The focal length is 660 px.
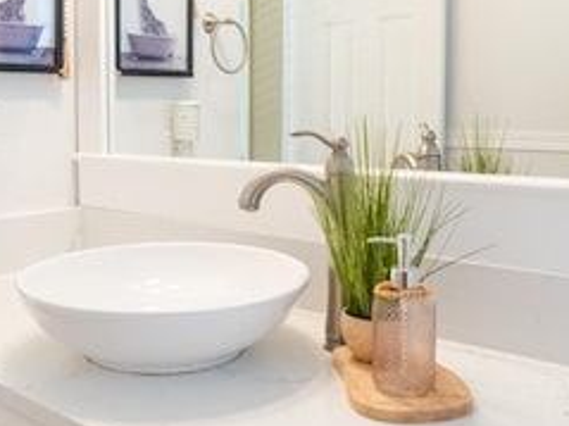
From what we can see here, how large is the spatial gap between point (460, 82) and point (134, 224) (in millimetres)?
822

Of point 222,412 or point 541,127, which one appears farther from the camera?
point 541,127

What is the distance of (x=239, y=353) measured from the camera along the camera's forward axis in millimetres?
1034

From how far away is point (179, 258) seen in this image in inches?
49.8

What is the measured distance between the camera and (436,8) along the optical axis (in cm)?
122

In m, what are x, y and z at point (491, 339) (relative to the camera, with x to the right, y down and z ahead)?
(0.31, 0.19, 1.10)

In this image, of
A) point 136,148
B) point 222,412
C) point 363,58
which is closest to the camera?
point 222,412

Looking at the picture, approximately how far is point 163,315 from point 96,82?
0.94m

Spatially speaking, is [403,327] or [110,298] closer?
[403,327]

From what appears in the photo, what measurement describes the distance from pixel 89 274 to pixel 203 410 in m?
0.43

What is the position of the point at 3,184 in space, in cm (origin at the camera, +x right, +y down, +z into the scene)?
(-67, -7, 150)

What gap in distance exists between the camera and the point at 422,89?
1.24 meters

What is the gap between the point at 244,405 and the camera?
89 centimetres

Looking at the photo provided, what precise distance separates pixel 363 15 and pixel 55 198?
883 millimetres

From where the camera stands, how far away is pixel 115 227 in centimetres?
161

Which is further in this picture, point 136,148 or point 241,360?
point 136,148

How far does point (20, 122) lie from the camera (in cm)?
152

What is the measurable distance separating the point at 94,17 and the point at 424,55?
33.3 inches

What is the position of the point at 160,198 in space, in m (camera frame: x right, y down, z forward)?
(-0.29, -0.04, 1.51)

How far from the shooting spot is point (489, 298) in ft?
3.58

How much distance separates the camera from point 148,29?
5.23 ft

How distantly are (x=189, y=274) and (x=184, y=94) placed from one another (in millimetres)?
530

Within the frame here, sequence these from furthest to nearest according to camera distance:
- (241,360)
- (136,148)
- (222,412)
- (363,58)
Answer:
1. (136,148)
2. (363,58)
3. (241,360)
4. (222,412)
